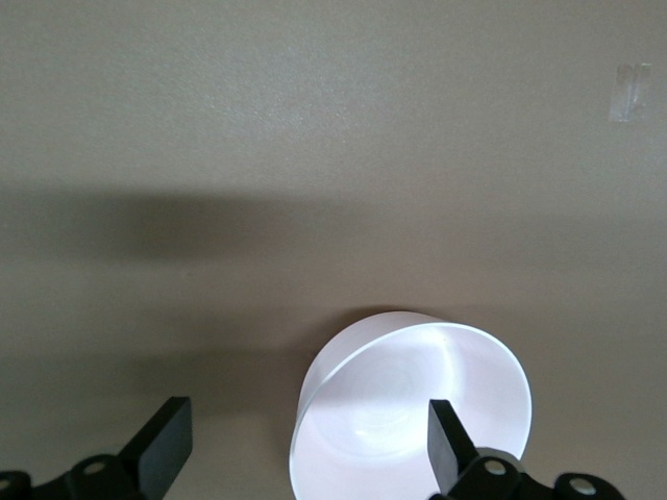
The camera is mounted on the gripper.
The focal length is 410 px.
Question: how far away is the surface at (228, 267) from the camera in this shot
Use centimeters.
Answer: It's 19.0 centimeters away.

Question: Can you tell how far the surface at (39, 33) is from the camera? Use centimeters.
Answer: Depth: 15.2 centimeters.

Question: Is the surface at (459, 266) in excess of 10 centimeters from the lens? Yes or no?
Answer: Yes

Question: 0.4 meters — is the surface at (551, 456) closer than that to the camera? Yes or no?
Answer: Yes

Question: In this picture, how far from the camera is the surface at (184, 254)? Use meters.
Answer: 0.184 meters.

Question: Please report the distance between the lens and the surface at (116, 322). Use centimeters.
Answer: It's 18.4 centimeters away.

